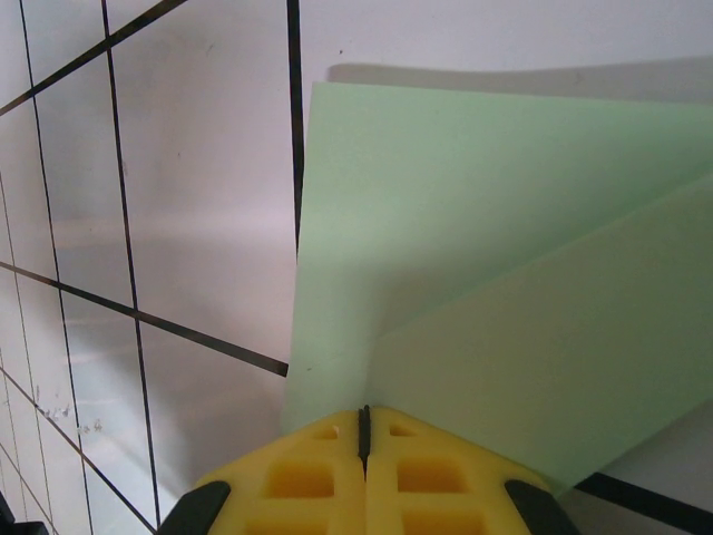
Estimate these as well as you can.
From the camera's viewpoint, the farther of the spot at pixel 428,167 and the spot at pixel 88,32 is the spot at pixel 88,32.
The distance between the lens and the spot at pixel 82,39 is 17.0 centimeters.
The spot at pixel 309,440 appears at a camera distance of 7.6 centimeters.
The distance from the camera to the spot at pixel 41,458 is 33.0 centimeters.
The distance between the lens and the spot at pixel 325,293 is 9.8 centimeters.
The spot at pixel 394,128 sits 8.1 centimeters from the camera.
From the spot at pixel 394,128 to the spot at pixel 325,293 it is 3.8 centimeters.
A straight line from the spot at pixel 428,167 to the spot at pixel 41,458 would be 39.1 centimeters long.
